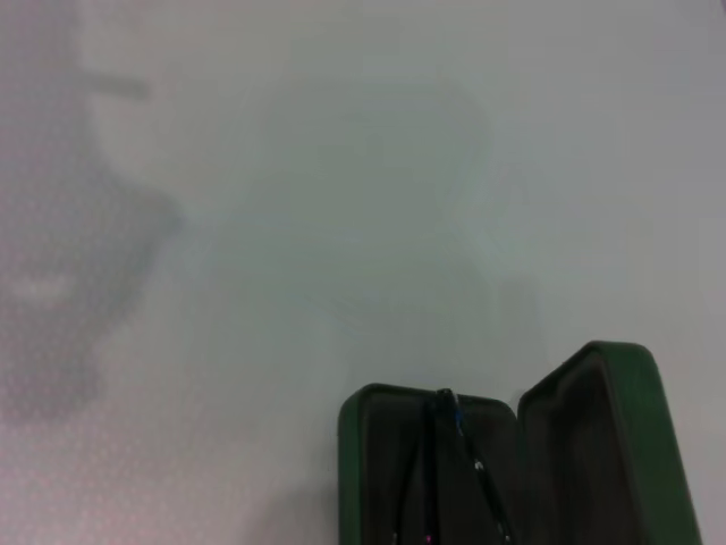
(1) Can you tell how far the spot at (2, 449) is from the camera? Reply in plain English.
Solution: In camera coordinates, the spot at (2, 449) has a depth of 182 mm.
